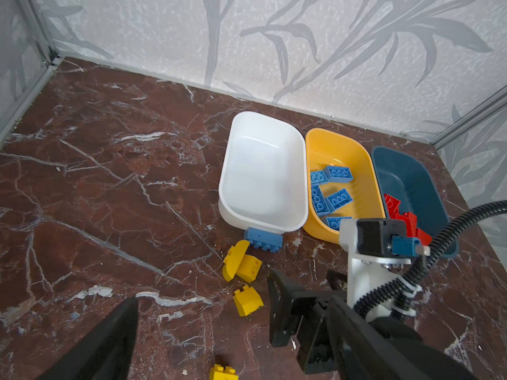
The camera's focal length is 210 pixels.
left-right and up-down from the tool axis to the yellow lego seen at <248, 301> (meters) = 0.03 to the right, then 0.19 down
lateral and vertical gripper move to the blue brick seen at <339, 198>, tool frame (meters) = 0.24 to the right, then 0.14 down
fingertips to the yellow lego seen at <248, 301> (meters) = 0.25
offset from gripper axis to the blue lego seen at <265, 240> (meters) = 0.06 to the right, then 0.15 down
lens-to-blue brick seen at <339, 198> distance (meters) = 0.47
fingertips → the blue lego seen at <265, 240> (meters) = 0.28
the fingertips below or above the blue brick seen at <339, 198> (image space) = below
